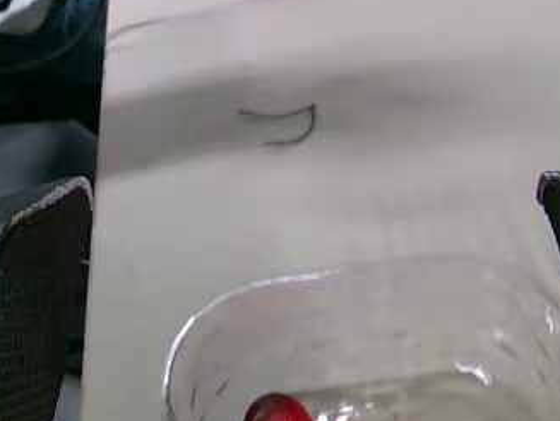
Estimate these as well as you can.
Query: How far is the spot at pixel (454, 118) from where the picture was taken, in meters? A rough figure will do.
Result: about 0.41 m
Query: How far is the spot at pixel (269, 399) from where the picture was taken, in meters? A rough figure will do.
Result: about 0.30 m
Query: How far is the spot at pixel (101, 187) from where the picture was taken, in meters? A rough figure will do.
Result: about 0.42 m
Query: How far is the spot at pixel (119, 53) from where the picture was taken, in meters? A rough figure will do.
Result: about 0.50 m
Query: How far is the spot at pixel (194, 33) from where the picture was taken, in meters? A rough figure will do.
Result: about 0.50 m
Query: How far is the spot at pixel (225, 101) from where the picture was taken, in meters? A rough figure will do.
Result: about 0.45 m
